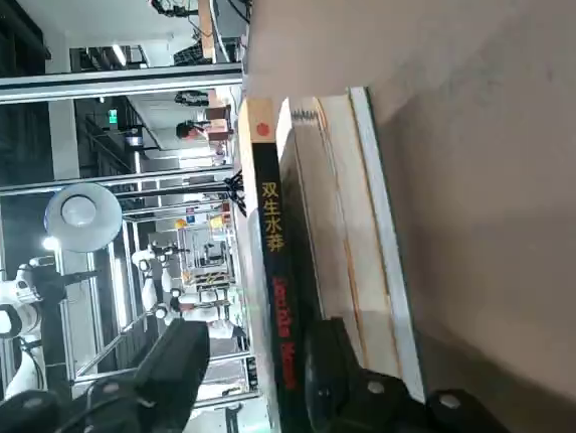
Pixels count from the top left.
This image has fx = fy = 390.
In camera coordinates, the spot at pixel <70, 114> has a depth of 501.6 cm.
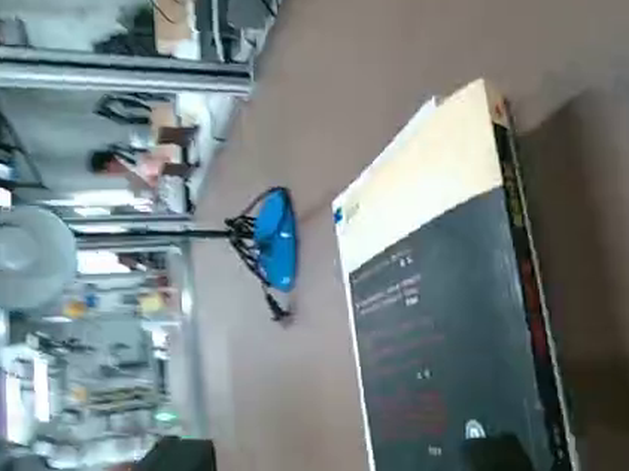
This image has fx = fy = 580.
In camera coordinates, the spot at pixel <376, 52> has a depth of 46.9 cm.
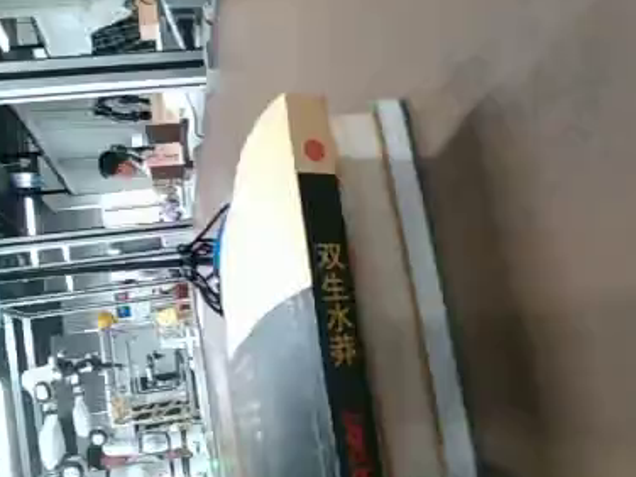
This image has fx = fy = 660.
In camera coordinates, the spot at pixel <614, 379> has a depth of 12.8 cm.
